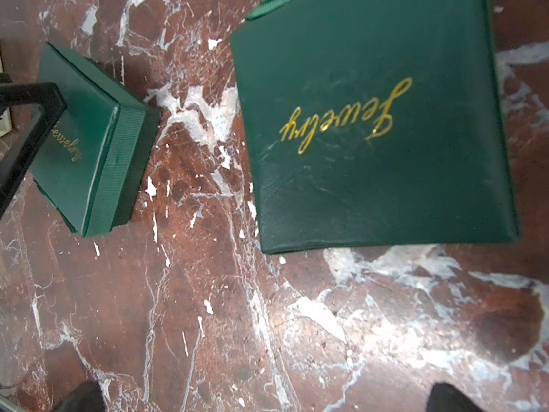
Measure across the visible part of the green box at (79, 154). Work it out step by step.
Real size: about 9.1 cm
Edges: (61, 214), (105, 73)
Size in pixels = sqrt((105 - 61)^2 + (214 - 73)^2) = 148 px
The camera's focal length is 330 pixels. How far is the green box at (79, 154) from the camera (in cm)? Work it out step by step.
Distance from the camera = focal length * real size / size in pixels = 330 * 9.1 / 148 = 20.3 cm
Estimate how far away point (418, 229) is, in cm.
10.0
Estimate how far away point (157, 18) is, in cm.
20.1
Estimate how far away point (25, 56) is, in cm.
29.3
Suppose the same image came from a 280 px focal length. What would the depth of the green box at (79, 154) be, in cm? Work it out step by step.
Distance from the camera = focal length * real size / size in pixels = 280 * 9.1 / 148 = 17.2 cm
